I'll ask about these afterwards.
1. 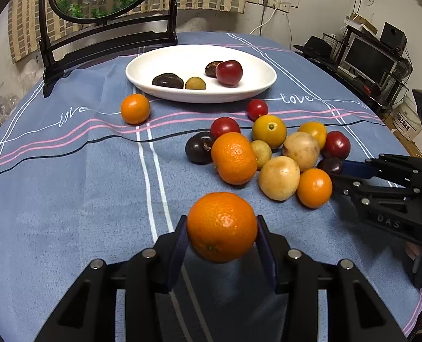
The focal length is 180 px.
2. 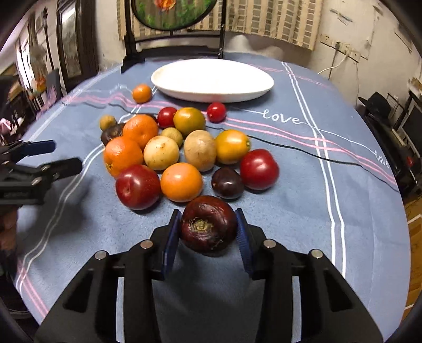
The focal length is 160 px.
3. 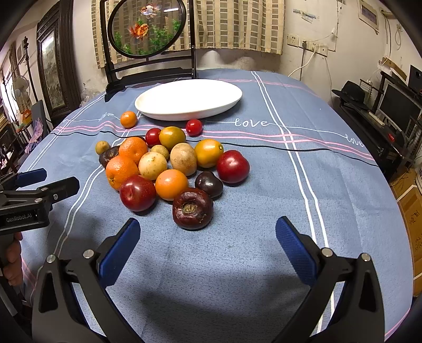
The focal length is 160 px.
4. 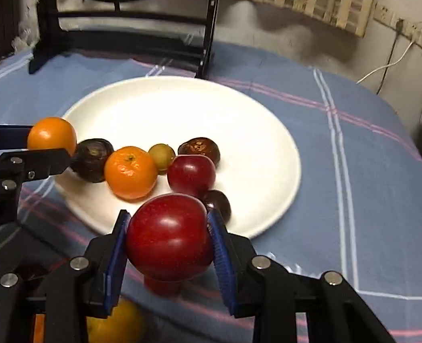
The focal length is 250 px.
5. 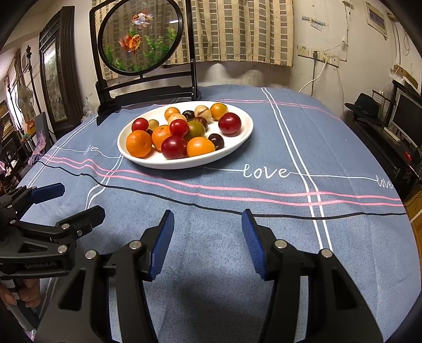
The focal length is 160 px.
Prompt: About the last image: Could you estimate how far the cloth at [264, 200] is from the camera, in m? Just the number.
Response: 0.182

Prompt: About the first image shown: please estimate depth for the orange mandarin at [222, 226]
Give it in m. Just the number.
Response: 0.093

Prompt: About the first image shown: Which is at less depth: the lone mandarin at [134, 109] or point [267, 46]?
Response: lone mandarin at [134, 109]

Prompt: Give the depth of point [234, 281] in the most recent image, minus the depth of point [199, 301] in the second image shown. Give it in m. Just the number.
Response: 0.025

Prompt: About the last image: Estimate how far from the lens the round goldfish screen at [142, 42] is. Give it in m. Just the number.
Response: 0.340

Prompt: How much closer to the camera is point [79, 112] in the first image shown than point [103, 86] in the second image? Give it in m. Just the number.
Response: 0.156

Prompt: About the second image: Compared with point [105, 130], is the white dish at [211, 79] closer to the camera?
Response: No.

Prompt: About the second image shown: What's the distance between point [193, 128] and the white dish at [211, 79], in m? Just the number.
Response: 0.214

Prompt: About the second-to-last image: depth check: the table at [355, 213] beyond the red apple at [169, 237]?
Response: Yes.

